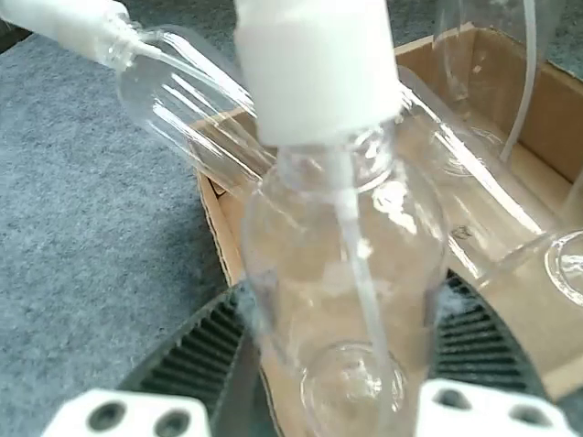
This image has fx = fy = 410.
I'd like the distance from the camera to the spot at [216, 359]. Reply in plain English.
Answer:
Roughly 0.097 m.
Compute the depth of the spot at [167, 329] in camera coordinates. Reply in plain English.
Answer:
Approximately 0.174 m.
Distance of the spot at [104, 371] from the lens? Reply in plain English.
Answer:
0.166 m, roughly.
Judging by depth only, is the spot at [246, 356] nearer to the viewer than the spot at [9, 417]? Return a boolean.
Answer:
true
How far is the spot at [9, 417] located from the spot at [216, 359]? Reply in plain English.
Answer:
It comes to 0.120 m.
